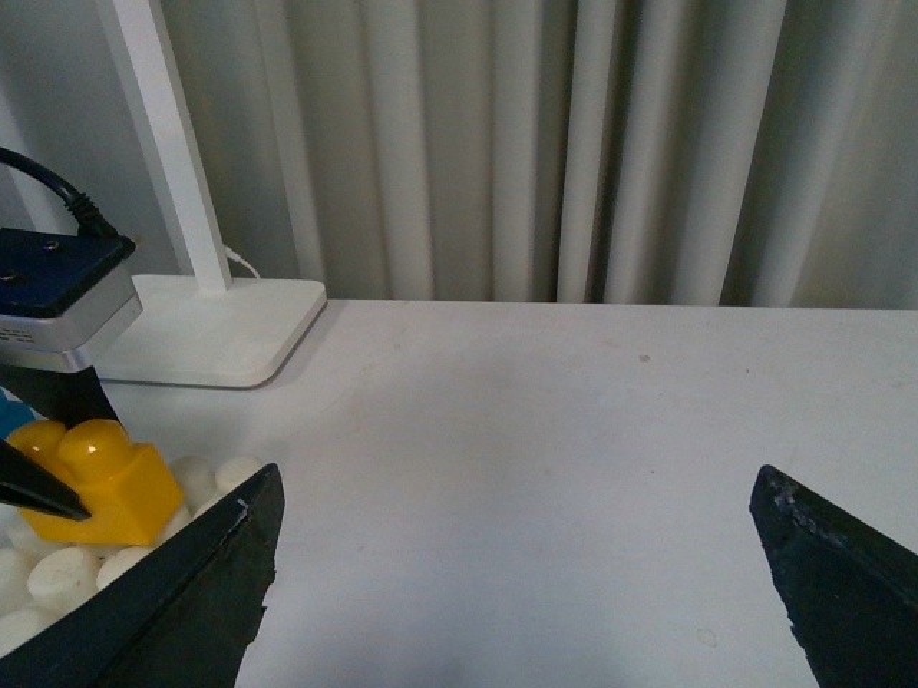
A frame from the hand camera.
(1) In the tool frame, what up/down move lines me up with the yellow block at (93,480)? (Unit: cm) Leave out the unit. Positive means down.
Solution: 9.6
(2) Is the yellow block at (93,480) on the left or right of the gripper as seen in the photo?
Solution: left
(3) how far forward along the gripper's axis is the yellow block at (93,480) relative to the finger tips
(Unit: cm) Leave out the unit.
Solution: 10.2
